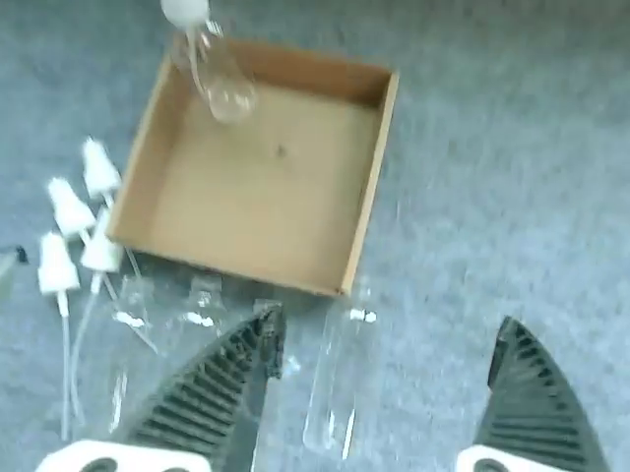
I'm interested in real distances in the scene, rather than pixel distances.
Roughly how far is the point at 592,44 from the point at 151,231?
34.4cm

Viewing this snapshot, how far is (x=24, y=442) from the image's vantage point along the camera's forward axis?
287 millimetres

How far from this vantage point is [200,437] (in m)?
0.083

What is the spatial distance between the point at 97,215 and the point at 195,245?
0.240 feet

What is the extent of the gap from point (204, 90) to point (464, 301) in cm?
21.6

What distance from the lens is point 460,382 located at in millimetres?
284

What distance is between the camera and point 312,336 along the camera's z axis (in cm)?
29.2

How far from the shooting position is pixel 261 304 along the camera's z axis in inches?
11.68

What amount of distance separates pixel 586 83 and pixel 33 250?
40.7cm

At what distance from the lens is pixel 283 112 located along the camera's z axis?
1.052ft

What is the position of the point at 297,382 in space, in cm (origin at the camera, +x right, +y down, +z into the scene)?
(-1.8, 9.4, 28.8)

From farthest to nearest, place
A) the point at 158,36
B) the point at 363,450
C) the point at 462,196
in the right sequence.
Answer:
the point at 158,36, the point at 462,196, the point at 363,450

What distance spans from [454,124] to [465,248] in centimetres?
9.0

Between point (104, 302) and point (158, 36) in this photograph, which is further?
point (158, 36)

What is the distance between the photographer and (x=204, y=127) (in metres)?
0.320

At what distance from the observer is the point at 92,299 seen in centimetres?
30.1

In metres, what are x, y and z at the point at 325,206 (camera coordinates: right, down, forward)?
(0.000, -0.020, 0.306)

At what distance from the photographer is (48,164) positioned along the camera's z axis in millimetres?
320

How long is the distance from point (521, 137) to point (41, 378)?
0.364m

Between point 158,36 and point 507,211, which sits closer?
point 507,211

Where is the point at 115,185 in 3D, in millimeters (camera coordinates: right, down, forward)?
(-141, -34, 299)

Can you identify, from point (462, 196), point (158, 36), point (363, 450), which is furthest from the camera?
point (158, 36)
